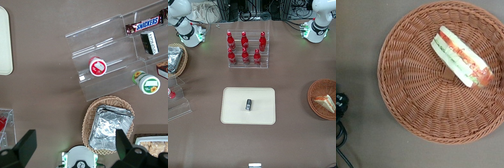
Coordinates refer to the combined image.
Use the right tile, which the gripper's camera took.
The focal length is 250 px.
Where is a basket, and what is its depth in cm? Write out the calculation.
Position in the image: (404, 93)
Opposite edges: (432, 3), (467, 142)
Apparent size = sqrt((467 - 432)**2 + (142 - 3)**2) = 143 px
Actual size ~ 29.4 cm
Depth = focal length * actual size / apparent size = 250 * 29.4 / 143 = 51.4 cm
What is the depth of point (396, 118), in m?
0.536
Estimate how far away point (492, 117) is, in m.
0.534
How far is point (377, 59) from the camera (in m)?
0.567
